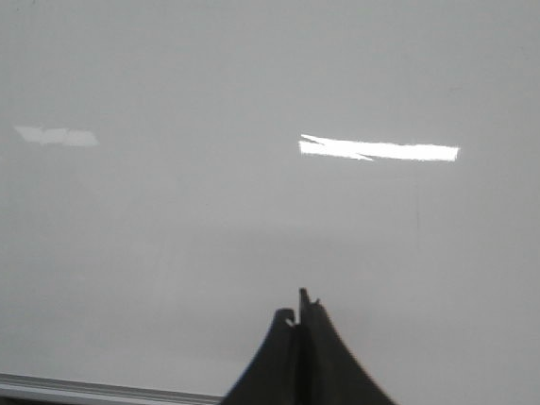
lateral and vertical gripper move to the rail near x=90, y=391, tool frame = Left by 16.8 cm, then down by 19.4 cm
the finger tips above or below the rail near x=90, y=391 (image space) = Above
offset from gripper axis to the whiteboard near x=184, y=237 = Left by 8.9 cm, then down by 7.1 cm
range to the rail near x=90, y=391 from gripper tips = 32.9 cm
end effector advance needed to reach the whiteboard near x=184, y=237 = 23.2 cm
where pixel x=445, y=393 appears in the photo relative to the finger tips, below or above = Below
